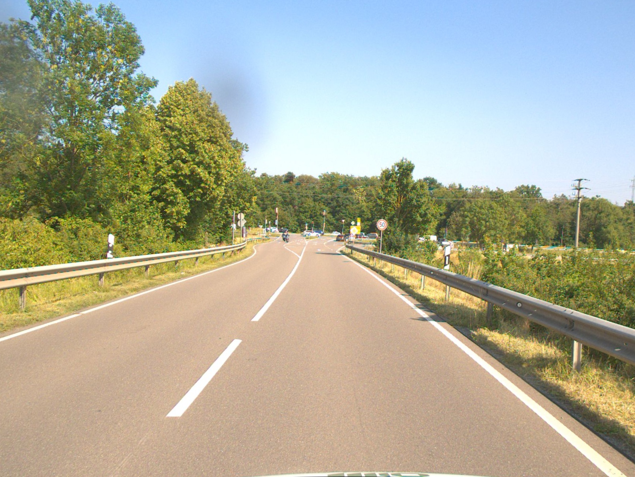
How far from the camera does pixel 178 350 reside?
8.49 meters

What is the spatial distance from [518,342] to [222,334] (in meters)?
4.45

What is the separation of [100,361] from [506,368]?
480 cm

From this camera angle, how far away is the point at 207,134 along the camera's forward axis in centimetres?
3735

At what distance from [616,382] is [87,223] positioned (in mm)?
19833

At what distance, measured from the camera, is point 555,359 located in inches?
304

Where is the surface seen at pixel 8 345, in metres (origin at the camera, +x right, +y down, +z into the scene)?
(-4.13, 1.37, 8.77)

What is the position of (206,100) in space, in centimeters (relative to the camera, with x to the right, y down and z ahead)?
(-662, -785, 3865)

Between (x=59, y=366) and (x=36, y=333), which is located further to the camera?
(x=36, y=333)

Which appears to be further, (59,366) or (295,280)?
(295,280)

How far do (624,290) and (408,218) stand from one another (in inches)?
1205

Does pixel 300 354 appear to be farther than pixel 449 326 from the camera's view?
No

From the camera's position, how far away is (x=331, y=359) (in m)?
7.95

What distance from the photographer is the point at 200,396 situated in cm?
617

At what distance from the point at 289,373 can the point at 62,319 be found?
19.1 ft

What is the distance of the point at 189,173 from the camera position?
117 ft

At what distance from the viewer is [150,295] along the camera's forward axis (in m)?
15.8

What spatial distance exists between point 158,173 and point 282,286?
18.1 meters

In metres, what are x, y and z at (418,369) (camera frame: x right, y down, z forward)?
(1.17, 1.43, 7.32)

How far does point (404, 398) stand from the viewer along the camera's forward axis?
606 cm

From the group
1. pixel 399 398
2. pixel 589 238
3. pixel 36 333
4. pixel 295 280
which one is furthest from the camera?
pixel 295 280

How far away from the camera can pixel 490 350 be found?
8.65 metres

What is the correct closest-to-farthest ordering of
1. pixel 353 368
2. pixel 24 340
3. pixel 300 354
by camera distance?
pixel 353 368
pixel 300 354
pixel 24 340
